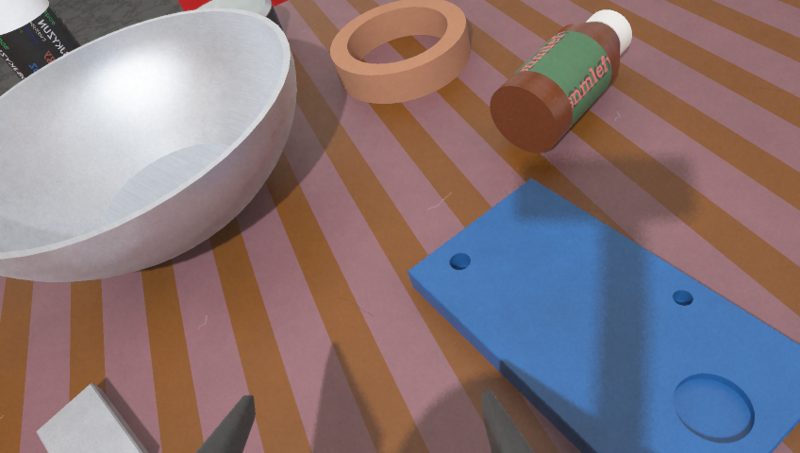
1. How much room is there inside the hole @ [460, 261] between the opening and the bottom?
0.010m
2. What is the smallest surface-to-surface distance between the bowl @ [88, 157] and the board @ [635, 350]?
0.093m
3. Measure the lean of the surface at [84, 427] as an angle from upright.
90°
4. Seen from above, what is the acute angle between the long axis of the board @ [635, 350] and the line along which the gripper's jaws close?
55°
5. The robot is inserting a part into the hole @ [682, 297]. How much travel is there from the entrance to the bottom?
0.007m
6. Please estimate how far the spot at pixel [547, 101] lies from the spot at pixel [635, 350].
0.137m
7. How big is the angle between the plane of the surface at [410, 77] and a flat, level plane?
90°
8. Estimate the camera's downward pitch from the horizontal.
47°
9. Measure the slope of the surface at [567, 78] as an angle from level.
40°
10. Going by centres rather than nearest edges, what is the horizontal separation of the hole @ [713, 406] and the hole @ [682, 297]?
0.046m
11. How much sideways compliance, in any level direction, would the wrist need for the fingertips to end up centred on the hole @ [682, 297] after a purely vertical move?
0.131m
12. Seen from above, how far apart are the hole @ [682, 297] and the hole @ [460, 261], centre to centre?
0.096m
